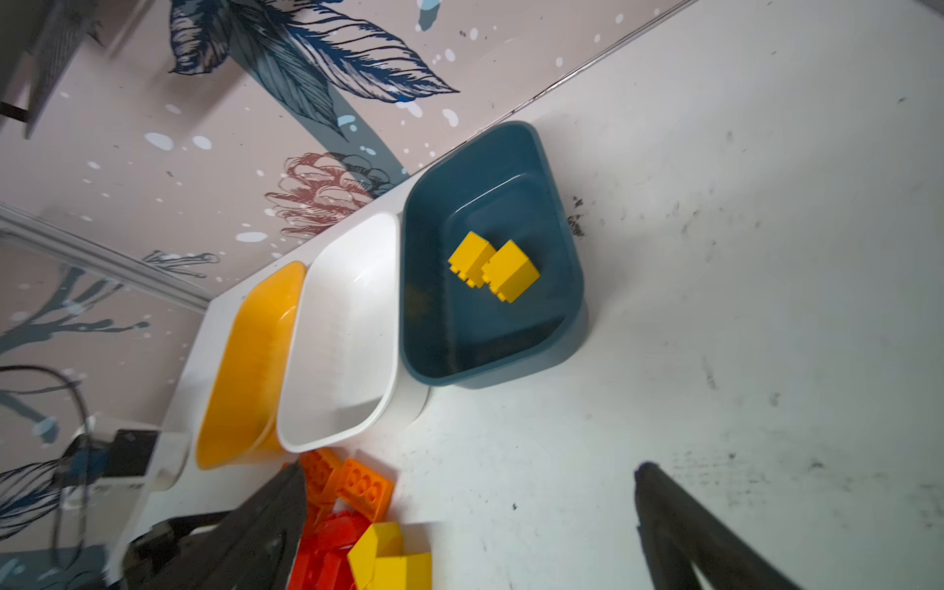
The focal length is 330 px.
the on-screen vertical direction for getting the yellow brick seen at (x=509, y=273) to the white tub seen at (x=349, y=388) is down
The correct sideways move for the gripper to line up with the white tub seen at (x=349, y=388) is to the left.
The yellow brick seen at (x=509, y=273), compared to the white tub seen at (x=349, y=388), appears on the right side in the image.
